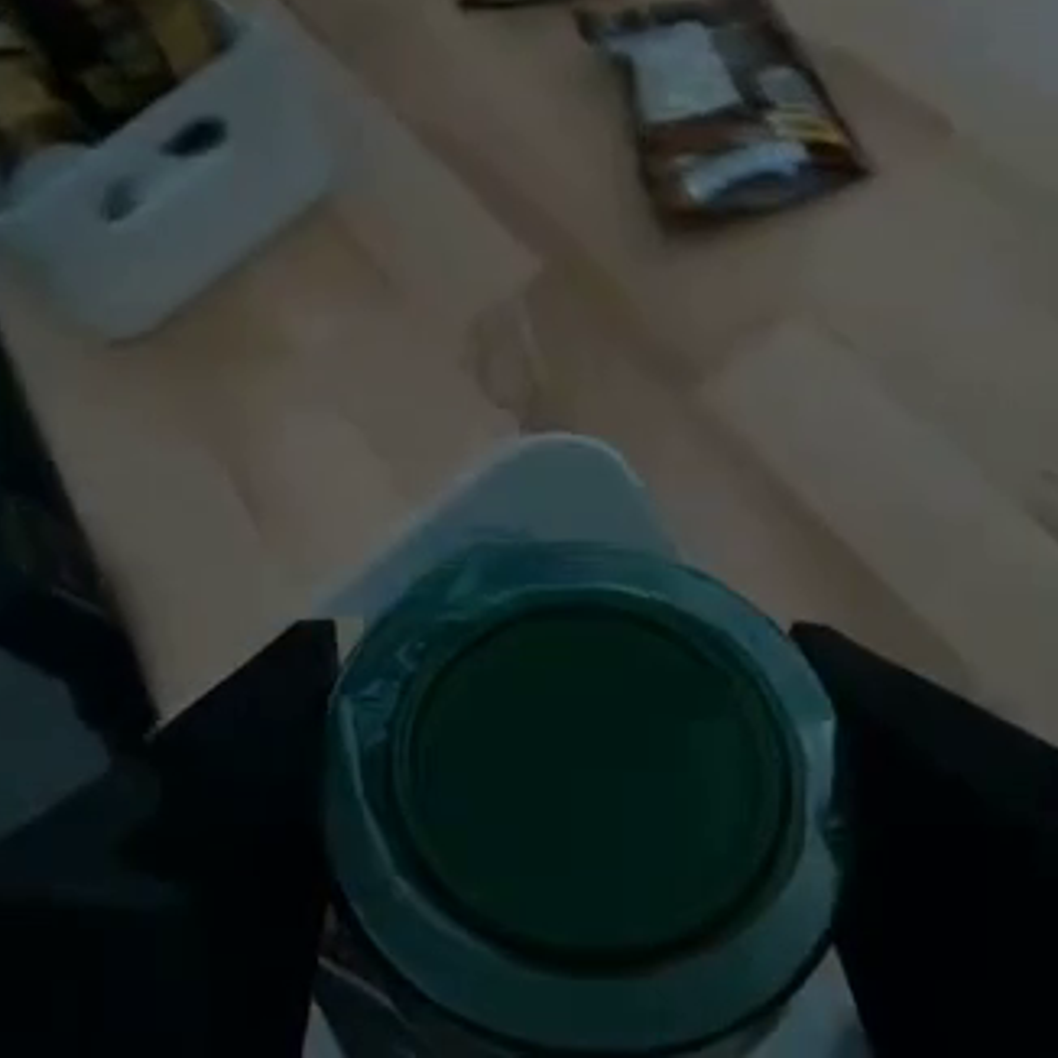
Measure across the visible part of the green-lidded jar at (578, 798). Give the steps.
Actual size ≈ 4.0 cm
Endpoints: (326, 798), (829, 798)
Apparent size = 829 - 326 = 503 px
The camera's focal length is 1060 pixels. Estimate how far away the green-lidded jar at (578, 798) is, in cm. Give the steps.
Distance from the camera = focal length · actual size / apparent size = 1060 · 4.0 / 503 = 8.4 cm
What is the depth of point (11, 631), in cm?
32.2
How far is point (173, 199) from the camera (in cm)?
39.8
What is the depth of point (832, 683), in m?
0.090
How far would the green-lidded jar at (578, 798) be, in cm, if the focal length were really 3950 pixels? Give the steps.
Distance from the camera = focal length · actual size / apparent size = 3950 · 4.0 / 503 = 31.4 cm
